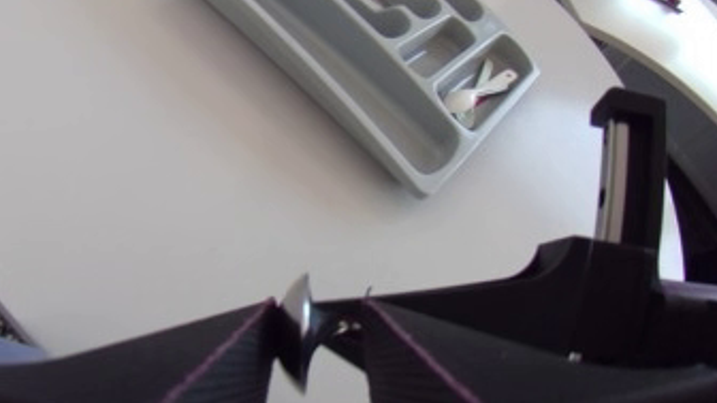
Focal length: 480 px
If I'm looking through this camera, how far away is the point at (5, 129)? ~12.1 inches
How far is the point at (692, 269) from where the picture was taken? ~67.9 inches
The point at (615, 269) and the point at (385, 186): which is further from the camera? The point at (385, 186)
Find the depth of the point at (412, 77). ~17.0 inches
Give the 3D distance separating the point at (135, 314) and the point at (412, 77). ~12.1 inches
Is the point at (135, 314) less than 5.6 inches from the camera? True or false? False
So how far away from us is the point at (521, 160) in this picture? ~19.7 inches
